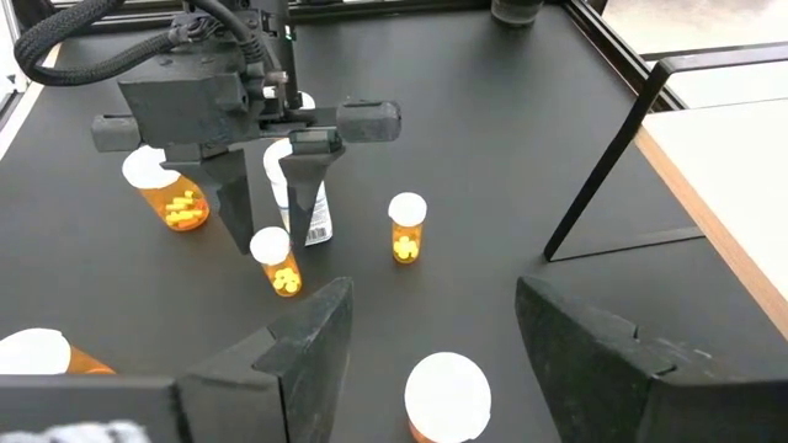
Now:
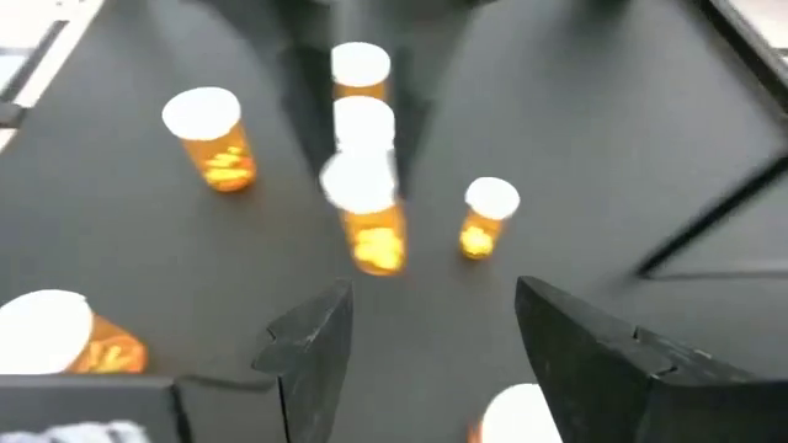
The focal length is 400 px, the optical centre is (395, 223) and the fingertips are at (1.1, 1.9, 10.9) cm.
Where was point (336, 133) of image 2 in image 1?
[267, 175]
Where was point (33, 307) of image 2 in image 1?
[19, 344]
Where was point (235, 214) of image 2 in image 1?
[193, 250]
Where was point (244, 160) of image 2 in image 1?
[198, 201]
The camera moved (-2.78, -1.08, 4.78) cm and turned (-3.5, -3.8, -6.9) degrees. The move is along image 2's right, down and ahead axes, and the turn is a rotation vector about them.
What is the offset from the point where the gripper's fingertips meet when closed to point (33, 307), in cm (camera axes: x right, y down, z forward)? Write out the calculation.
Match in image 1: (19, 344)
Lens distortion: small
With the camera's turn undone = (19, 344) rotated by (3.5, 3.8, 6.9) degrees = (61, 271)
Parallax in y = 271 - 307 = -36 px
Pixels from centre = 271 - 223 = 48 px
Depth = (focal length * move down - pixels from centre * move ahead) / parallax = (400 * (-1.08) - 48 * 4.78) / (-36) = (-432 - 229.44) / (-36) = -661.44 / (-36) = 18.4 cm
Right of the camera ≈ -16.9 cm
Down from the camera ≈ 3.9 cm
From the fingertips = (right, down, depth) - fingertips = (-16.9, 3.9, 18.4) - (1.1, 1.9, 10.9) = (-18.0, 2.0, 7.5) cm
Between the fingers? no
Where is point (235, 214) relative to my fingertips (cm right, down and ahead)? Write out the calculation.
Match in image 1: (193, 250)
Lens distortion: small
With the camera's turn undone = (193, 250) rotated by (3.5, 3.8, 6.9) degrees = (225, 203)
Parallax in y = 203 - 214 = -11 px
Pixels from centre = 203 - 223 = -20 px
Depth = (focal length * move down - pixels from centre * move ahead) / parallax = (400 * (-1.08) - (-20) * 4.78) / (-11) = (-432 - (-95.6)) / (-11) = -336.4 / (-11) = 30.6 cm
Right of the camera = (x - centre x) * depth / focal length = (235 - 395) * 30.6 / 400 = -12.2 cm
Down from the camera = (y - centre y) * depth / focal length = (214 - 223) * 30.6 / 400 = -0.7 cm
From the fingertips = (right, down, depth) - fingertips = (-12.2, -0.7, 30.6) - (1.1, 1.9, 10.9) = (-13.3, -2.6, 19.7) cm
Between the fingers? no
